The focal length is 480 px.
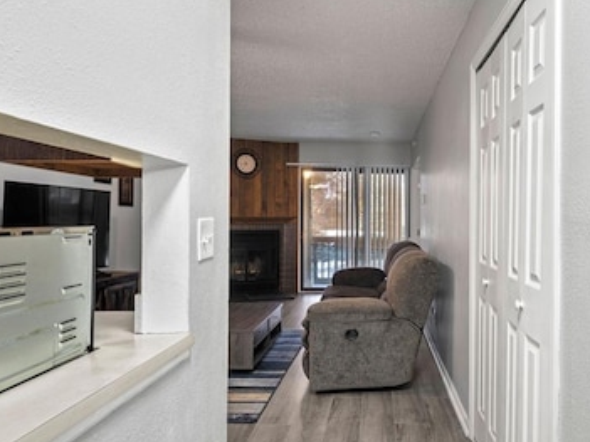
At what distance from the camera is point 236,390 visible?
3.57 meters

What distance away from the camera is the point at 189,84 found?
146 cm

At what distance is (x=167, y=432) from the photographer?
1332 mm

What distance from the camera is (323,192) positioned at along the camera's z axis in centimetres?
810

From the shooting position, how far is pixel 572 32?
1.20m

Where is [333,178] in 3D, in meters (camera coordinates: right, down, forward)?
(0.70, -0.70, 8.05)

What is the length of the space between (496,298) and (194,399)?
1.34 m

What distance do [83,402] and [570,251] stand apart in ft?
3.87

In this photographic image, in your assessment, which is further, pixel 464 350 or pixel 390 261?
pixel 390 261

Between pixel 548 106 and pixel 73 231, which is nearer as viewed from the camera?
pixel 73 231

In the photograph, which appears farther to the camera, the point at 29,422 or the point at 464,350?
the point at 464,350

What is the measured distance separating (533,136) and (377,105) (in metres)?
3.60

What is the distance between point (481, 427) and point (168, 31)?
2254 millimetres

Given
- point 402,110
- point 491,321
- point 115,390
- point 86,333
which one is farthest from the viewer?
point 402,110

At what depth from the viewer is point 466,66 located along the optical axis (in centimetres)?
282

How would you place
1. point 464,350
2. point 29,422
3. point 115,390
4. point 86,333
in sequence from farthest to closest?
point 464,350, point 86,333, point 115,390, point 29,422

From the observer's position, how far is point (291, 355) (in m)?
4.45

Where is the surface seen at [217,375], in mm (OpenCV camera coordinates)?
(-248, 533, 1741)

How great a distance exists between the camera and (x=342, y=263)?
26.5 ft

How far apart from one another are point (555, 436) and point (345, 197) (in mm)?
6787

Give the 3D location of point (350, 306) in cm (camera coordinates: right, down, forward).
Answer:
(41, 60, 337)

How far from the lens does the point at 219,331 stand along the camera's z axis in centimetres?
177

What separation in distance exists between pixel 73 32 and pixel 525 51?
4.75ft
